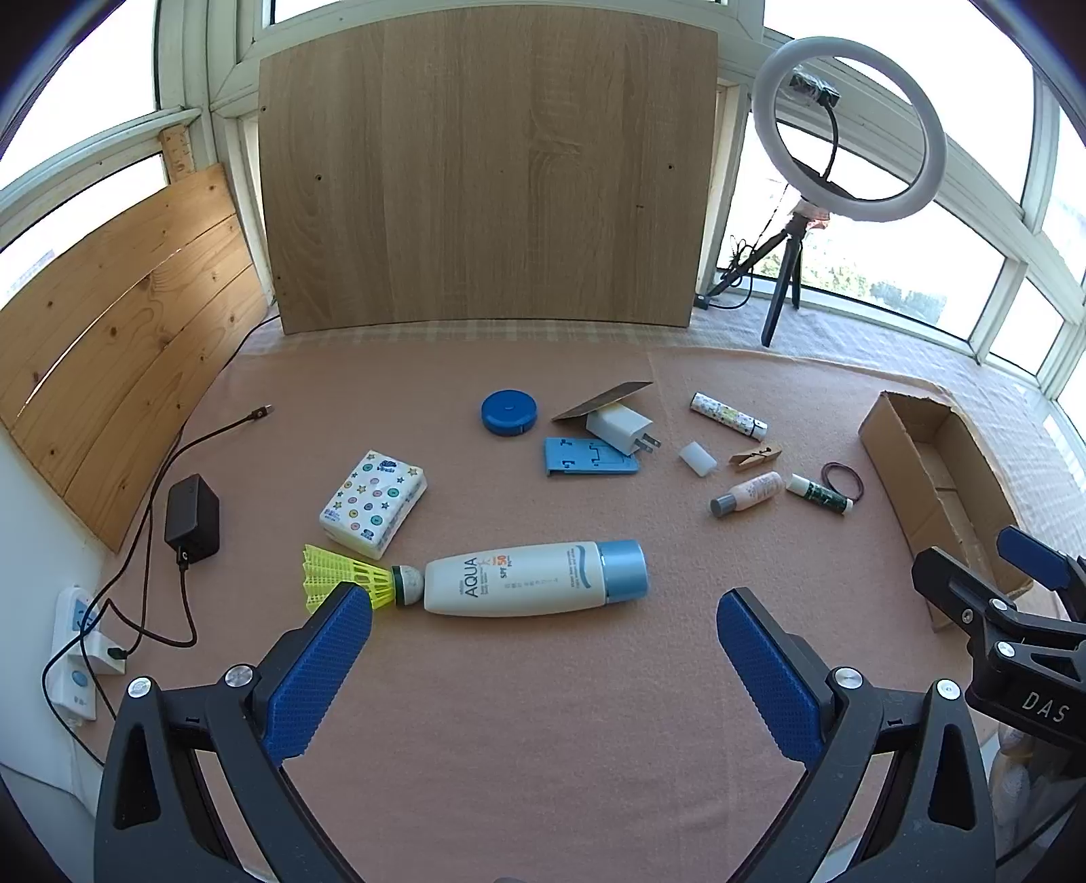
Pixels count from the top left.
which one closer to camera, the yellow shuttlecock near (326,568) or the black adapter near (190,504)? The yellow shuttlecock.
Can you estimate how wide the white AQUA sunscreen bottle near (556,577) actually is? A rough figure will do. 4 cm.
Let me know the depth of the white AQUA sunscreen bottle near (556,577). A rough figure will do. 25 cm.
How long is the white AQUA sunscreen bottle near (556,577), as best you can tell? A rough figure will do. 14 cm.
